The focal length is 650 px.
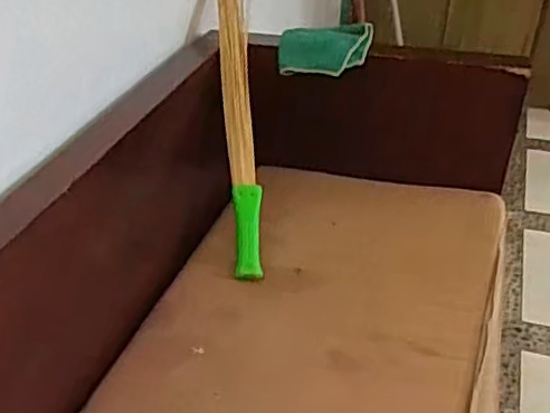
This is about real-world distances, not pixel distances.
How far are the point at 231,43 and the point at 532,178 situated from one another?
4.213ft

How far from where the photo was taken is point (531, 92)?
101.56 inches

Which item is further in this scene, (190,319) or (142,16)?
(142,16)

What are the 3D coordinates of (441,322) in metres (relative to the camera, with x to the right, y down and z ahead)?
(0.244, 0.172, 0.961)

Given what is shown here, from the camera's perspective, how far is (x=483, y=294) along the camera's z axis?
101.3cm

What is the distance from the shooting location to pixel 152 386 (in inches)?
31.11

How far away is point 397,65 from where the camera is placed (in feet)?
4.076

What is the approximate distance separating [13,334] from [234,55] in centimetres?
68.2

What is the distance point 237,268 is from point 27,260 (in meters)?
0.367

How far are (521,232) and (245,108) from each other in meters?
1.033

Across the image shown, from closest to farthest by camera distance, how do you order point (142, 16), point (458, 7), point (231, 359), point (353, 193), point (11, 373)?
point (11, 373) → point (231, 359) → point (142, 16) → point (353, 193) → point (458, 7)

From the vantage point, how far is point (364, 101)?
4.172 ft

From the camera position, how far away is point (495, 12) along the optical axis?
2.498 metres

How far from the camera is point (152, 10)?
1132mm

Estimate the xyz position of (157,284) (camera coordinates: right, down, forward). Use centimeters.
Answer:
(-18.0, 12.0, 98.2)

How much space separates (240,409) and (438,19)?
2080 millimetres

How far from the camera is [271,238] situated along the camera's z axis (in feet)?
3.676

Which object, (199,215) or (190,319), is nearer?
(190,319)

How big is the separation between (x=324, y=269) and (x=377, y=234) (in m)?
0.141

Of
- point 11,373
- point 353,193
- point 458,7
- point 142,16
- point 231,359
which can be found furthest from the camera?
point 458,7

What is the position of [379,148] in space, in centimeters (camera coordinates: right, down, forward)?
(20.1, -11.0, 128.5)

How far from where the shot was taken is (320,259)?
108.7cm

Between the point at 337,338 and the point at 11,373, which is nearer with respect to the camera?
the point at 11,373
